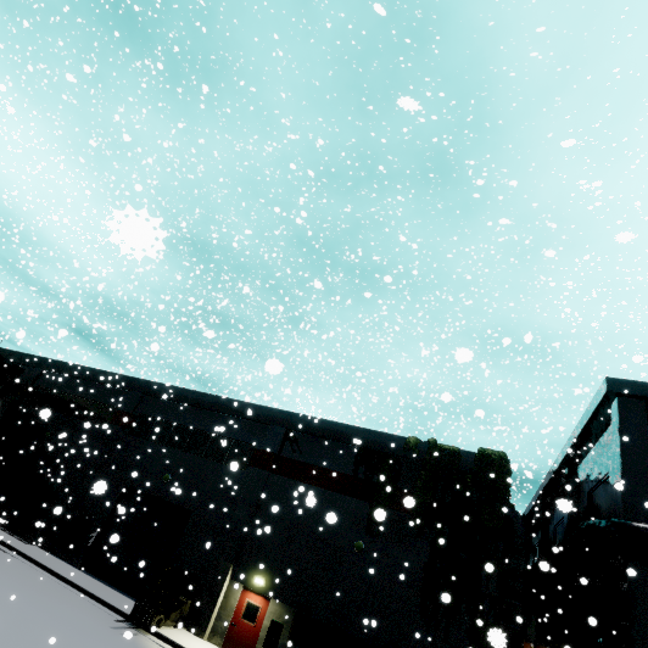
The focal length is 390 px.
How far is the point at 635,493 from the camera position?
15.8 m

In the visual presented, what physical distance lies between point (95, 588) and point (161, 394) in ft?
36.1

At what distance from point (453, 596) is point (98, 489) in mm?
15618

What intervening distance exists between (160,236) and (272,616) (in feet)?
65.3

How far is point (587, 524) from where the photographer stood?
15993 mm

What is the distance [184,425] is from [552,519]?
95.3ft

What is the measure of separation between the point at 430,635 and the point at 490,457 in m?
7.47

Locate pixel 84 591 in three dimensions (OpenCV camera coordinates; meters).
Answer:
(-10.68, 11.93, 16.43)

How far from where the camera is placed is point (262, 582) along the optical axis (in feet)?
55.7

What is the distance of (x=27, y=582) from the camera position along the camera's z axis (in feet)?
49.7

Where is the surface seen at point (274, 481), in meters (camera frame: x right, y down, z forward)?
(-2.62, 8.24, 19.81)

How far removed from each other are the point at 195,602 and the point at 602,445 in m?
22.0

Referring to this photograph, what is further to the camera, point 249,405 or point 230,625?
point 249,405

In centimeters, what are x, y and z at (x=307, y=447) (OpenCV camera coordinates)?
(-95, 665, 2051)

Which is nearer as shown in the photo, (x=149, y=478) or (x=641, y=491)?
(x=641, y=491)

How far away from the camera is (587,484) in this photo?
22760mm

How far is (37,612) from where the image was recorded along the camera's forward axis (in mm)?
12652

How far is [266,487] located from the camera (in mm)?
19733

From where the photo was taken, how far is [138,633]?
14.4 meters

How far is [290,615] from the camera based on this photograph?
52.8 ft

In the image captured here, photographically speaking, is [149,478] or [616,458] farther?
[149,478]

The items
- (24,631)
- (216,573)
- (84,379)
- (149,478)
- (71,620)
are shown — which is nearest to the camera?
(24,631)

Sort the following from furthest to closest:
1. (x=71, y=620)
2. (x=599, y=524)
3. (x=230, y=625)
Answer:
(x=230, y=625) > (x=599, y=524) > (x=71, y=620)
